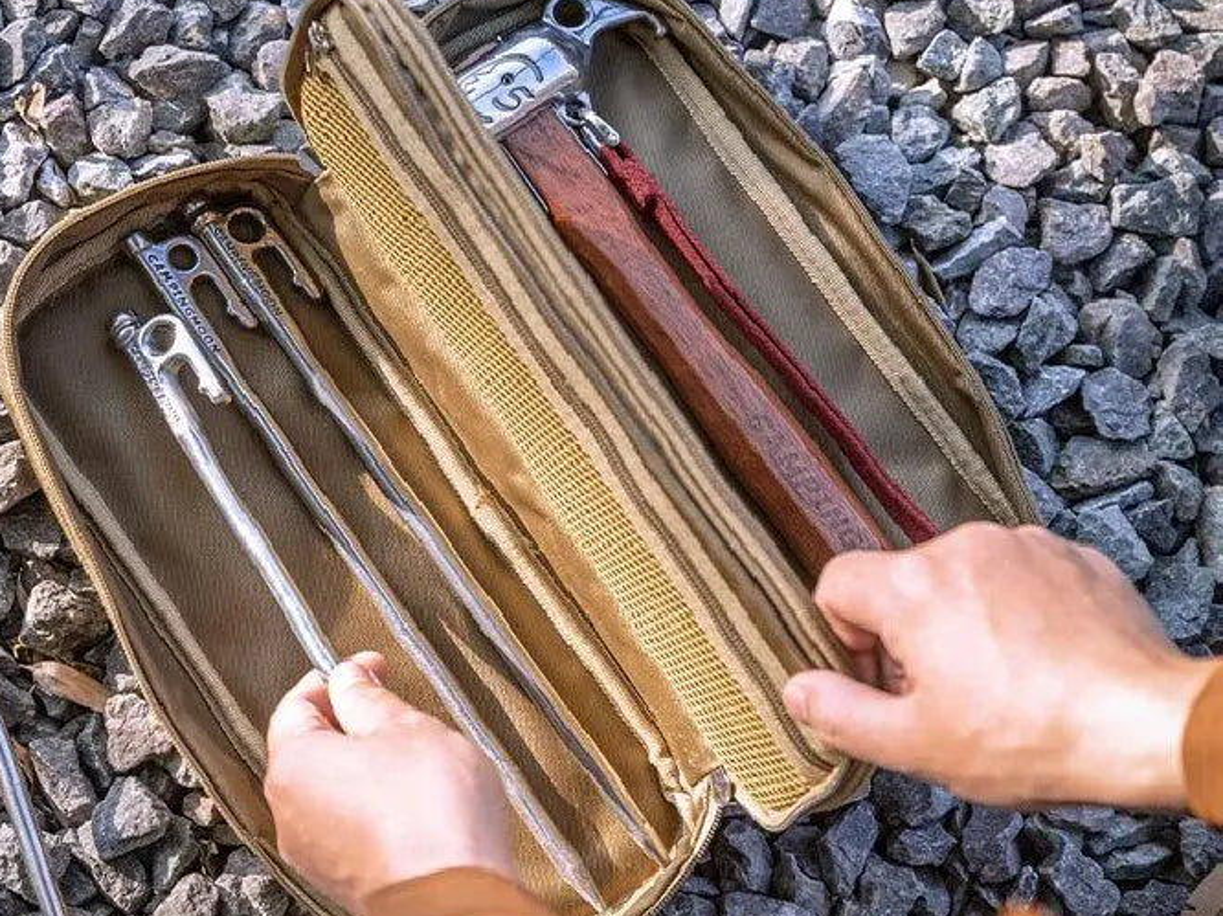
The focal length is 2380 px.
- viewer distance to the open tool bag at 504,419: 85.8 centimetres
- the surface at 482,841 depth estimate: 70.0 centimetres
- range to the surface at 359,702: 77.3 centimetres
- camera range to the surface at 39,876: 87.1 centimetres
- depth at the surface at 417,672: 87.8 centimetres
